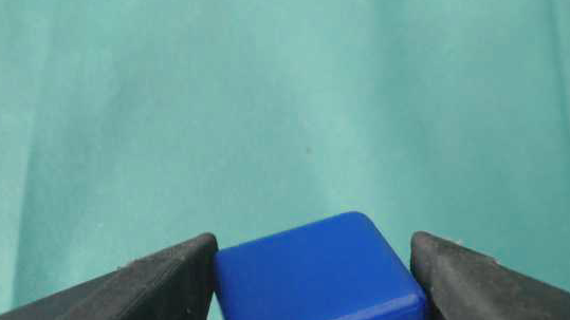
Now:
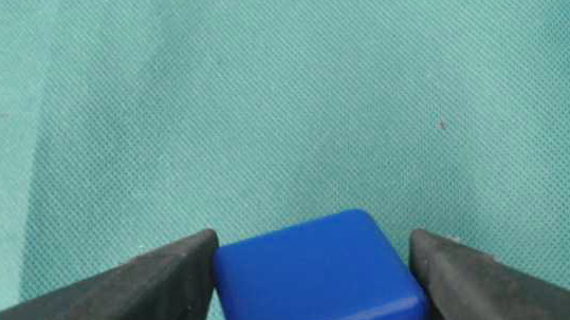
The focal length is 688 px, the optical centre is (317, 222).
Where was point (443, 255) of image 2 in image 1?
on the gripper
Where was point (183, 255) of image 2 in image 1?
on the gripper
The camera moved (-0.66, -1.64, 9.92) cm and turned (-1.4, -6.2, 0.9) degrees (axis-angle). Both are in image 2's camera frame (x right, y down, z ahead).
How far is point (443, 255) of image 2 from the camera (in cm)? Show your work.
Match in image 1: it moves with the camera, so can't triangulate
Depth by eye ≈ 13.1 cm
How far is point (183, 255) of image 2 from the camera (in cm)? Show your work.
Match in image 1: it moves with the camera, so can't triangulate
Depth by eye ≈ 13.0 cm
